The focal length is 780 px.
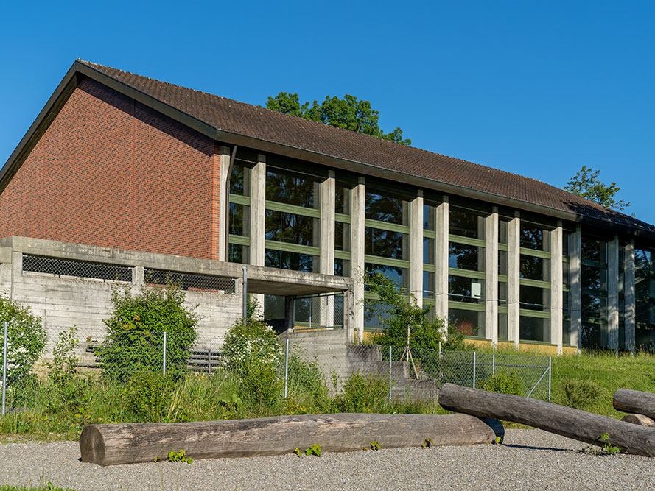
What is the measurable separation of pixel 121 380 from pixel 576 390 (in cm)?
1181

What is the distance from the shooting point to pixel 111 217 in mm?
30052

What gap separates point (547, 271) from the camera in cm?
3912

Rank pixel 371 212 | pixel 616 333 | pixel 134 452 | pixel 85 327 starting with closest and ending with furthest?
pixel 134 452, pixel 85 327, pixel 371 212, pixel 616 333

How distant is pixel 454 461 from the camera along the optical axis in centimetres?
1092

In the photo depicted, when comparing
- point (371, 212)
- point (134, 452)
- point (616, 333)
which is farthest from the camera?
point (616, 333)

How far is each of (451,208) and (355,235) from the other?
5.94 meters

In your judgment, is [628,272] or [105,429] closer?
[105,429]

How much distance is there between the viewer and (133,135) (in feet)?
98.0

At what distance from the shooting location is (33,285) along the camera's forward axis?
18.1 meters

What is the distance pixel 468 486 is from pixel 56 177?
27573 mm

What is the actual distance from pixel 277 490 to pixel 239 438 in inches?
74.5

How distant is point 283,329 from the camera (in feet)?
90.6

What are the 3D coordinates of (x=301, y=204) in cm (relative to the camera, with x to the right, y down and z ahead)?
(-100, -161, 3037)

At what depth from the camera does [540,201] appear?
3822cm

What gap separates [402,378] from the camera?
2007 cm

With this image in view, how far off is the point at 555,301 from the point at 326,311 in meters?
15.5

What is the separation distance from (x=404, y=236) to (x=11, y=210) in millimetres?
17611

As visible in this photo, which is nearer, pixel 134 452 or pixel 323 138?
pixel 134 452

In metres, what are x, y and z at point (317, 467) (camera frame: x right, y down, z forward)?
(-0.12, 2.89, 10.18)

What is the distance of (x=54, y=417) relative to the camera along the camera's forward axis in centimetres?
1291

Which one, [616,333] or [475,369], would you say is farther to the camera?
[616,333]

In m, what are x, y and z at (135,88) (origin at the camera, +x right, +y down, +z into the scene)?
(-7.08, -5.78, 28.76)
